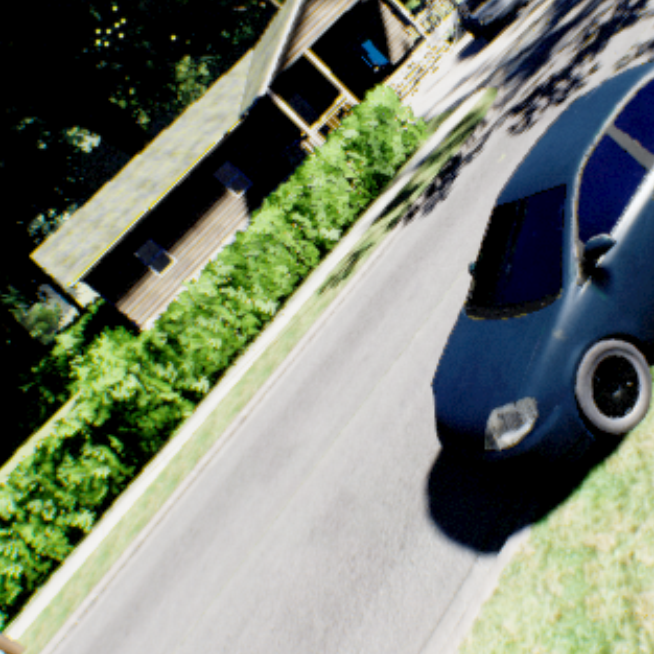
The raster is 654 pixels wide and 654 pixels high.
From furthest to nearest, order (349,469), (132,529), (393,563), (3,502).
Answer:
(3,502), (132,529), (349,469), (393,563)

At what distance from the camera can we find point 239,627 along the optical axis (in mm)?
8159

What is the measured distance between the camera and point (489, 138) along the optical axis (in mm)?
14032

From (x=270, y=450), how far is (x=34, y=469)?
7427 mm

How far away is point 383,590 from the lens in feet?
21.2

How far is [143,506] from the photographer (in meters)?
14.4

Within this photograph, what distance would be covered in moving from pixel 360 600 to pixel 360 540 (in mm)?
768

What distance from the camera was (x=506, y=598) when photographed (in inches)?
196

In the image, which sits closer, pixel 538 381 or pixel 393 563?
pixel 538 381

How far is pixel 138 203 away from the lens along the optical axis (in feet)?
101

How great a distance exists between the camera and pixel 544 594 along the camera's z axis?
4.70 m

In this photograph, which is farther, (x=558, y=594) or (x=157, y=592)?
(x=157, y=592)

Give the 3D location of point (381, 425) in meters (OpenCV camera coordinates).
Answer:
(0.75, 1.21, 8.73)

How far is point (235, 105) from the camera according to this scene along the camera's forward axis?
3235 centimetres

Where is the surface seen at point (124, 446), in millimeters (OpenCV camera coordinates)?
(-4668, 2716, 17589)

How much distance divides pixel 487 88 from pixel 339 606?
1442cm

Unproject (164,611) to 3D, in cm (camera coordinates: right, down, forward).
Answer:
(-210, 379, 1021)

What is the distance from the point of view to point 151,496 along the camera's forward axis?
1450cm

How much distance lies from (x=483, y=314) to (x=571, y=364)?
127 cm

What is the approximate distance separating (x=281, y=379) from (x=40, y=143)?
33.2m

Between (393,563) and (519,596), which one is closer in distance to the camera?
(519,596)

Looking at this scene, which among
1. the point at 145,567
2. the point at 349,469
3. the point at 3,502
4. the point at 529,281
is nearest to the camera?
the point at 529,281

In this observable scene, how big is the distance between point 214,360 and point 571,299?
1304 centimetres
